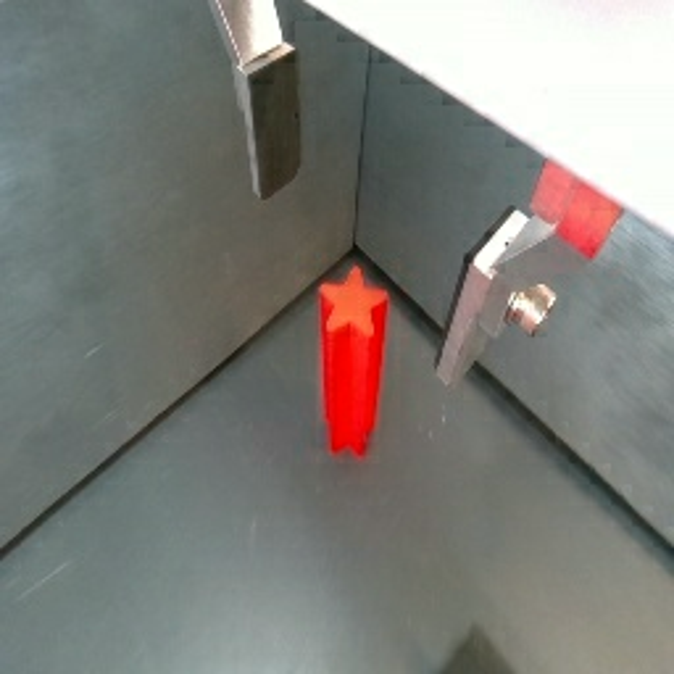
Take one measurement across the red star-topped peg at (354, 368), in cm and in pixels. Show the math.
Real span ≈ 10.3 cm
Edges: (354, 267), (354, 451)
Span in pixels = 451 − 267 = 184 px
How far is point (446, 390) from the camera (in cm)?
30.3
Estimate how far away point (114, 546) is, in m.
0.253
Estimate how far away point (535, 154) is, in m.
0.286
